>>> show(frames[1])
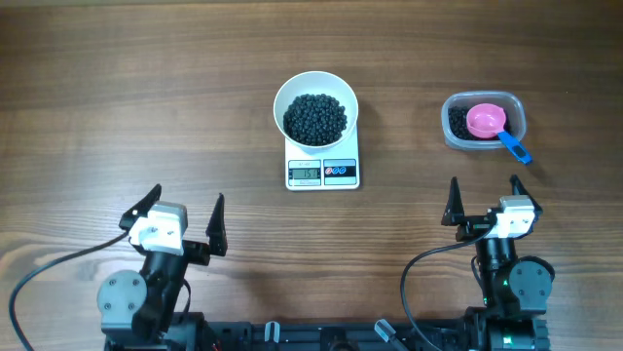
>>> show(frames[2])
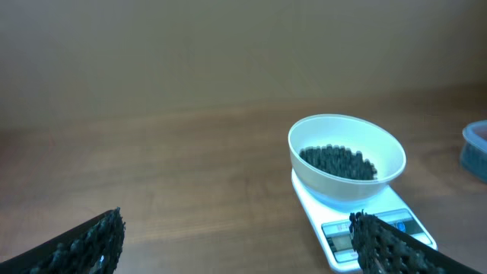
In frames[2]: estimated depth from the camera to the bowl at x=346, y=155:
42.5 centimetres
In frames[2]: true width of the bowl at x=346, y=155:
16.1 centimetres
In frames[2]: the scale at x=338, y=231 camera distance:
34.1 centimetres
